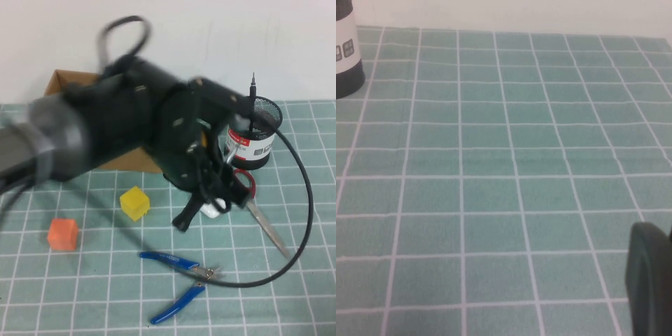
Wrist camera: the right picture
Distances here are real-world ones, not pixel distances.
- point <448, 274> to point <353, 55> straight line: 9.8 inches
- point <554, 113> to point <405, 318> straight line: 10.3 inches
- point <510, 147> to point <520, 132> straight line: 1.0 inches
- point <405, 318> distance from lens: 10.5 inches
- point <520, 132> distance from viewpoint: 16.4 inches
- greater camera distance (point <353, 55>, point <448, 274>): Point <353, 55>
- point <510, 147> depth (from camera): 15.7 inches
